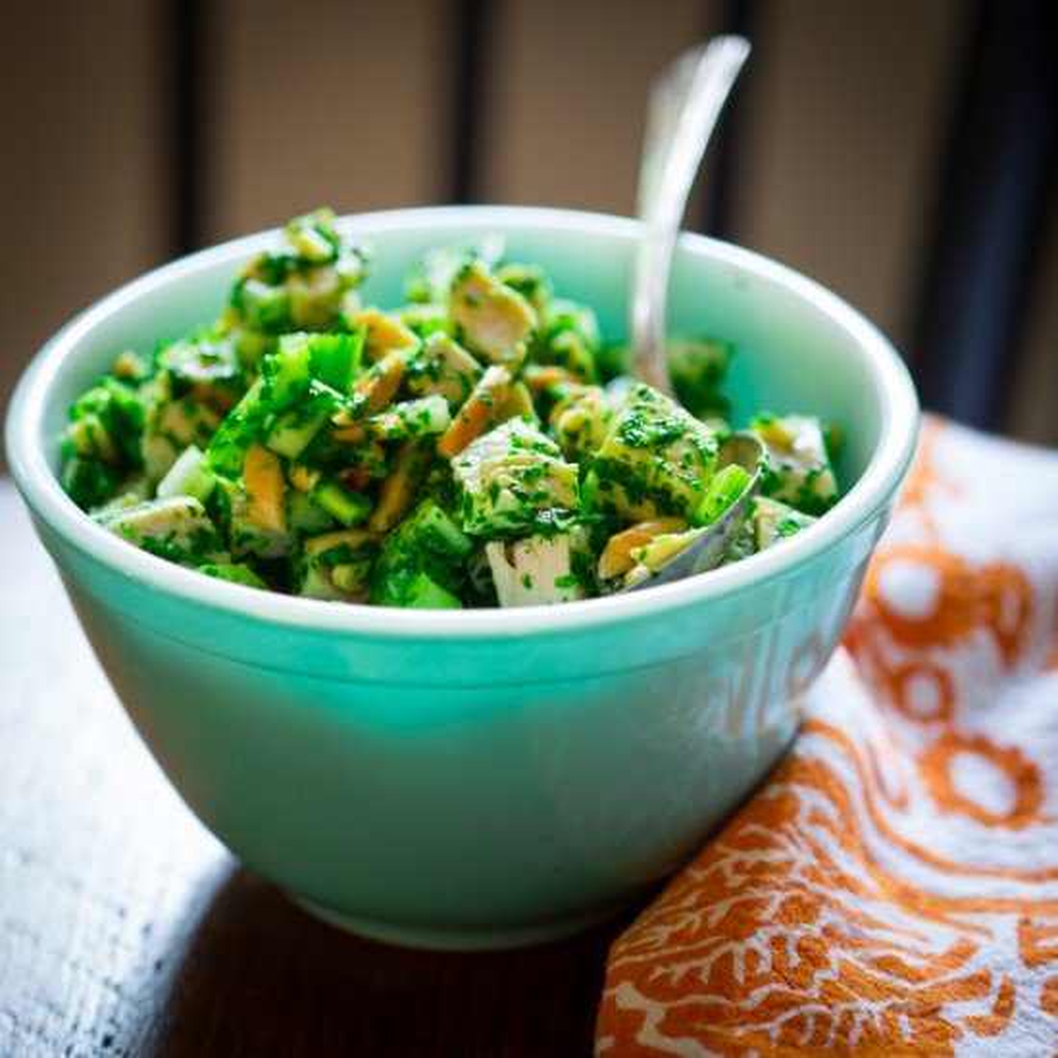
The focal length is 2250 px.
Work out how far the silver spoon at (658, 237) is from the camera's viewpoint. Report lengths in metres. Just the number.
0.487
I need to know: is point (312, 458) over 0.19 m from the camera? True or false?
True
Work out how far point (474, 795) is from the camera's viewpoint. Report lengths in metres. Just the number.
0.384
